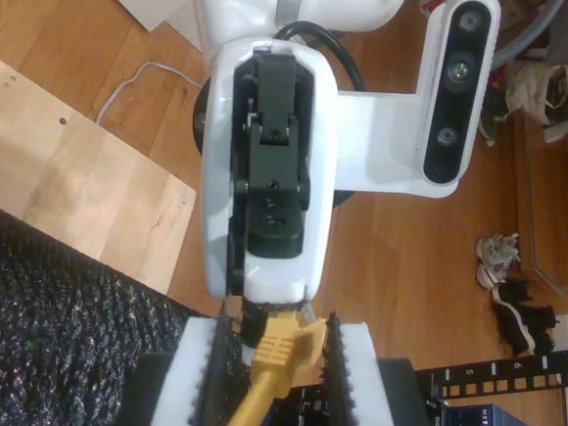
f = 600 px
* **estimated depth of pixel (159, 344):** 0.53 metres.
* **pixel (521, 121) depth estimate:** 3.44 metres.
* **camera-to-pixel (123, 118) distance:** 1.71 metres.
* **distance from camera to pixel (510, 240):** 2.86 metres.
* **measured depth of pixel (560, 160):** 3.32 metres.
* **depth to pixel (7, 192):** 0.58 metres.
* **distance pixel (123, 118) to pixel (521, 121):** 2.53 metres.
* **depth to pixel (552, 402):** 2.90 metres.
